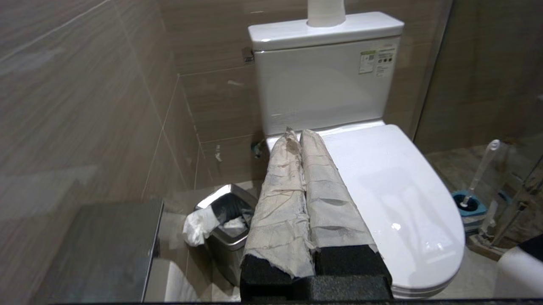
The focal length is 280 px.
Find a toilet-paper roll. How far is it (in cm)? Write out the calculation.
Position in the image: (321, 12)
Edge pixels: (308, 13), (345, 13)
Apparent size = 345 - 308 = 37 px
Actual size ≈ 10.6 cm
Distance = focal length · actual size / apparent size = 280 · 10.6 / 37 = 80.2 cm
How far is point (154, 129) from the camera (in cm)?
66.6
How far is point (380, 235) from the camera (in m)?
0.58
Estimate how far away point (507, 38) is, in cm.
106.8
